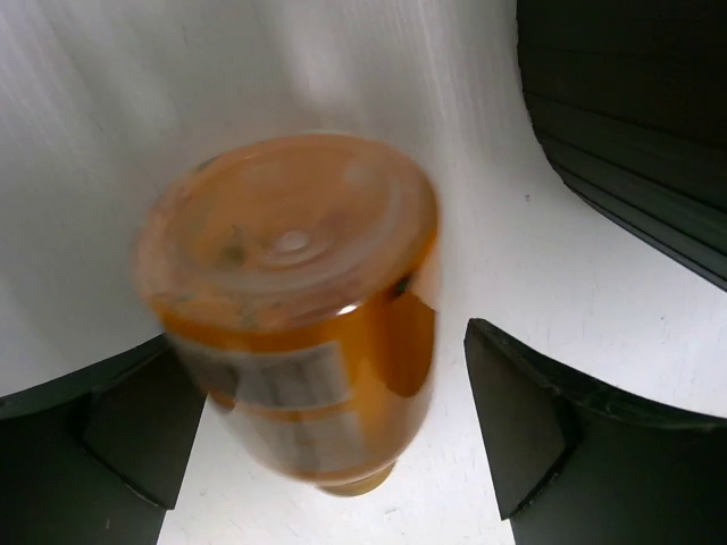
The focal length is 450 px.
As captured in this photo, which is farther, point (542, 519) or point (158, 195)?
point (158, 195)

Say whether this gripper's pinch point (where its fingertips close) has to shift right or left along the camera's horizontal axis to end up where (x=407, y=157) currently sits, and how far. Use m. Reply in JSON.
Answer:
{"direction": "right", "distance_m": 0.022}

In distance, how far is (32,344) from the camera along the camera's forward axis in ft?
0.444

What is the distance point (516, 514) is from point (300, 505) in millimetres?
135

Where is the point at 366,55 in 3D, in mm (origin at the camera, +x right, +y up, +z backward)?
(3, 62, -123)

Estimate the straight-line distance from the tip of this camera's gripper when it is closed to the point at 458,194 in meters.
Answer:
0.061

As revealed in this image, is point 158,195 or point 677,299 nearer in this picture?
point 158,195

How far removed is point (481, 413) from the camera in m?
0.131

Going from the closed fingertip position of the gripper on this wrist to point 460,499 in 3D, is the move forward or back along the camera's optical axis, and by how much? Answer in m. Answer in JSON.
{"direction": "forward", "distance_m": 0.095}

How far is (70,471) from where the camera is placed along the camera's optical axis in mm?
75

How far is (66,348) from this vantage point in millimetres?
139

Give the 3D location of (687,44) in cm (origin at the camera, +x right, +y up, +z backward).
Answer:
(5.5, 3.9, -7.4)

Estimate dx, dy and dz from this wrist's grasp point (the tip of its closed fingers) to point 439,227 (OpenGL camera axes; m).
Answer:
(0.034, 0.034, -0.005)

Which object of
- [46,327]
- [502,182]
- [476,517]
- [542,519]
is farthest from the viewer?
[476,517]

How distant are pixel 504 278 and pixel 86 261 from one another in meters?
0.145

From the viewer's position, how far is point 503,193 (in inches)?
6.20

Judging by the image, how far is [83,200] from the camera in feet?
0.394

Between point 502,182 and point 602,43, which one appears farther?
point 502,182

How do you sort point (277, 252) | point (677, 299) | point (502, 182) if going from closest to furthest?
point (277, 252), point (502, 182), point (677, 299)

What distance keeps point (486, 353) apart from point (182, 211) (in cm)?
9.2

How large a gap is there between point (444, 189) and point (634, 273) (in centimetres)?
10.9

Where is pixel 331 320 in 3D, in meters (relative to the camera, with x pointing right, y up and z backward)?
(-0.005, -0.010, -0.099)

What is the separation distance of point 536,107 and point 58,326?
161mm

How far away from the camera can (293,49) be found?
4.63 inches

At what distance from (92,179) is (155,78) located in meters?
0.032

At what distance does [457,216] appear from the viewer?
15.7 cm

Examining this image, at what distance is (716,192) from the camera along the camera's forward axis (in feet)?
0.279
